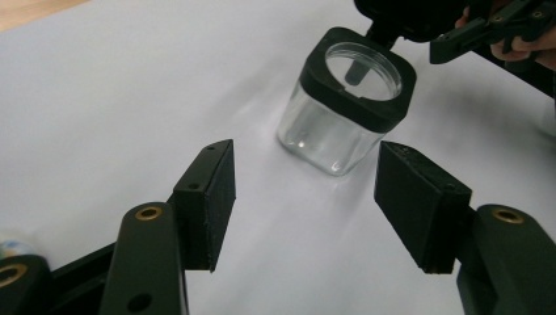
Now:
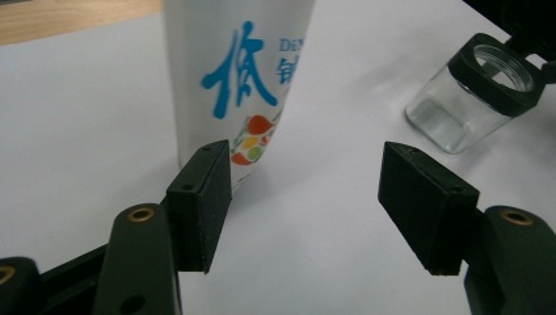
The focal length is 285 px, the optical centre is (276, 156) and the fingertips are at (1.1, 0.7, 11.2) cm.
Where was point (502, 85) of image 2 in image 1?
[363, 99]
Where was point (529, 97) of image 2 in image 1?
[396, 107]
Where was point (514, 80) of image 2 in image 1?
[386, 78]
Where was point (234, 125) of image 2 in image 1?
out of view
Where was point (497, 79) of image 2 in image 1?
[364, 84]
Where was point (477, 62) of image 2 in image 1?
[332, 71]
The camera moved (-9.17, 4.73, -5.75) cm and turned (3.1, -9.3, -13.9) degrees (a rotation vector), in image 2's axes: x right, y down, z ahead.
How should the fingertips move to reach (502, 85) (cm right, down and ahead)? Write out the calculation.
Match in image 1: (363, 99)
Lens distortion: small
Corrected for the turn = (363, 99) rotated by (-3.1, 9.3, 13.9) degrees = (426, 141)
Disparity in x = 426 - 502 = -76 px
Pixels from centre = 426 - 276 = 150 px
Depth = (focal length * move right - pixels from centre * move ahead) / disparity = (285 * (-9.17) - 150 * (-5.75)) / (-76) = (-2613.45 - (-862.5)) / (-76) = -1750.95 / (-76) = 23.0 cm
Right of the camera: about 18.5 cm
Down from the camera: about -5.8 cm
From the fingertips = (right, down, depth) - fingertips = (18.5, -5.8, 23.0) - (1.1, 0.7, 11.2) = (17.4, -6.5, 11.8) cm
If I closed now, would that point be between the fingertips? no
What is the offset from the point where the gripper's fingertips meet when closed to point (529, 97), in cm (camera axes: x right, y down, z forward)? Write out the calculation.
Match in image 1: (396, 107)
Lens distortion: small
Corrected for the turn = (396, 107) rotated by (-3.1, 9.3, 13.9) degrees = (461, 158)
Disparity in x = 461 - 529 = -68 px
Pixels from centre = 461 - 276 = 185 px
Depth = (focal length * move right - pixels from centre * move ahead) / disparity = (285 * (-9.17) - 185 * (-5.75)) / (-68) = (-2613.45 - (-1063.75)) / (-68) = -1549.7 / (-68) = 22.8 cm
Right of the camera: about 20.4 cm
Down from the camera: about -4.8 cm
From the fingertips = (right, down, depth) - fingertips = (20.4, -4.8, 22.8) - (1.1, 0.7, 11.2) = (19.3, -5.5, 11.6) cm
If I closed now, would that point be between the fingertips? no
